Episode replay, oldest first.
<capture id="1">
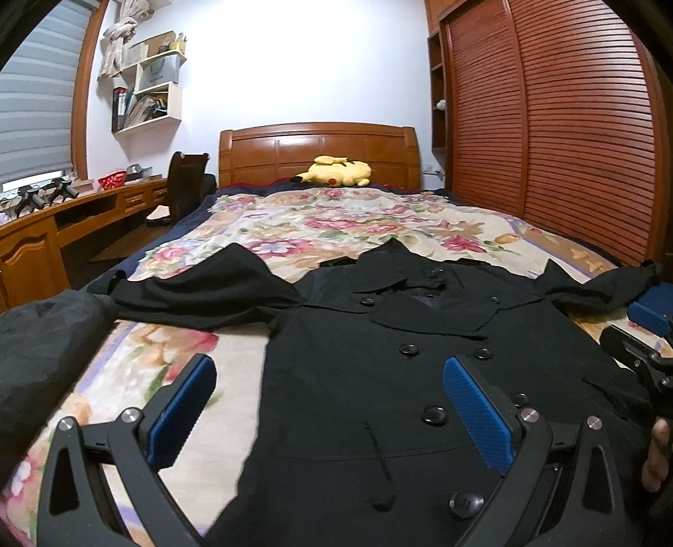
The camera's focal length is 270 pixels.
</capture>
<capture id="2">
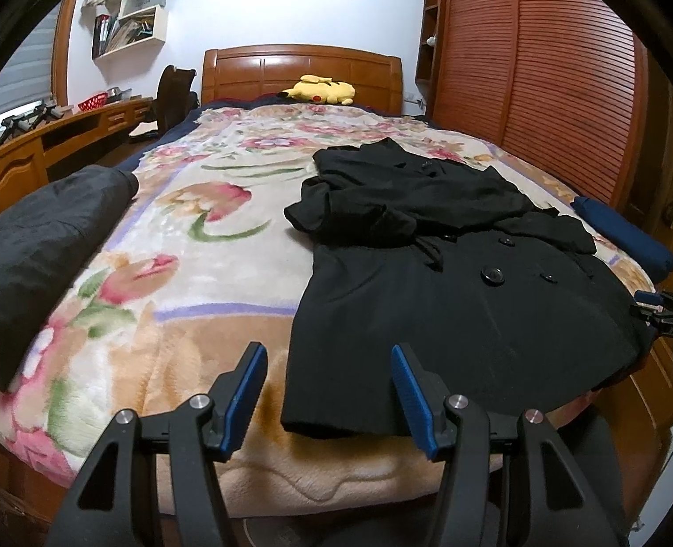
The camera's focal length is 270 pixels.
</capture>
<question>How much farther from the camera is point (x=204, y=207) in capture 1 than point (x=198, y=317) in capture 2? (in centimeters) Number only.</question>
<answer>118.4</answer>
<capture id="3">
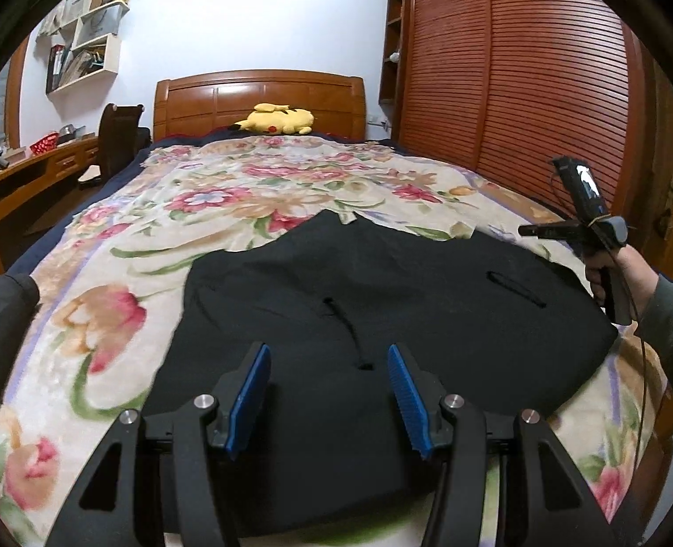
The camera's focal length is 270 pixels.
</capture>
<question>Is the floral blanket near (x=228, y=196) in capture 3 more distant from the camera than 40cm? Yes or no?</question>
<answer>yes</answer>
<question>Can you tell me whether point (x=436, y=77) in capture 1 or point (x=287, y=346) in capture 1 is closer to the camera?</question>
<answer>point (x=287, y=346) in capture 1</answer>
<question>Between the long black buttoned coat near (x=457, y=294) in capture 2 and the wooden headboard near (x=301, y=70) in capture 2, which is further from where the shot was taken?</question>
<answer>wooden headboard</answer>
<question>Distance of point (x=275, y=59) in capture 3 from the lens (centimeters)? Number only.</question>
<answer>141.8</answer>
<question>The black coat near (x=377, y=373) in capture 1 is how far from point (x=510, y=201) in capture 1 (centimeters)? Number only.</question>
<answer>124.1</answer>
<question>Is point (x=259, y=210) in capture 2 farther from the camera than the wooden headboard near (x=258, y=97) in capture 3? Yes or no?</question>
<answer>no</answer>
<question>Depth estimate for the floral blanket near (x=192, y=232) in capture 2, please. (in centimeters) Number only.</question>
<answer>28.5</answer>
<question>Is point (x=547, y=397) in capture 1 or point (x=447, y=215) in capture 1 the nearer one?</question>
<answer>point (x=547, y=397) in capture 1</answer>
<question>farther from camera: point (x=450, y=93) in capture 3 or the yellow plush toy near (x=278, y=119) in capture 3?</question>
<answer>yellow plush toy near (x=278, y=119) in capture 3</answer>
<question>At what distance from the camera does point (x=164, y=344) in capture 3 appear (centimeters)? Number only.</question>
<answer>21.2</answer>
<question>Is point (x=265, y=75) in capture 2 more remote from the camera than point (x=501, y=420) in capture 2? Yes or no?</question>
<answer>yes</answer>
